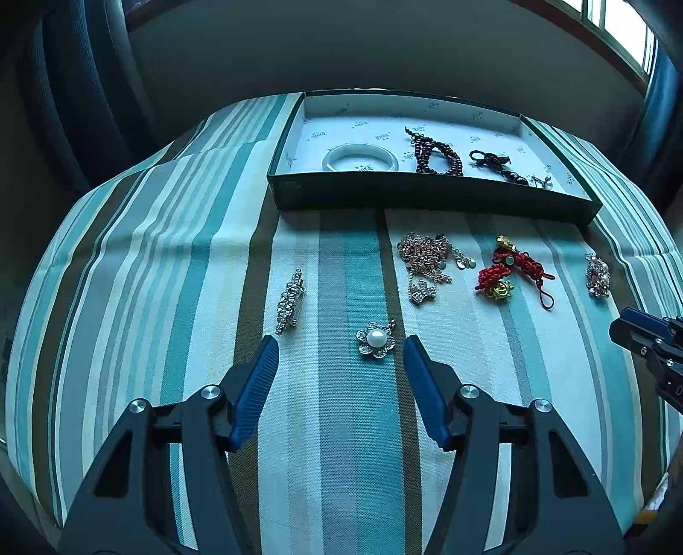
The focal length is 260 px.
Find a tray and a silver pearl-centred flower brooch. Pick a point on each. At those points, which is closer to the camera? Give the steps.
Tray: pixel (325, 120), depth ≈ 29.7 cm
Silver pearl-centred flower brooch: pixel (378, 340), depth ≈ 13.6 cm
Comparison: 13.6 < 29.7
Answer: silver pearl-centred flower brooch
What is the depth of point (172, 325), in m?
0.15
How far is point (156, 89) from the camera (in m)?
0.50
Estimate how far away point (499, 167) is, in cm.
22.9
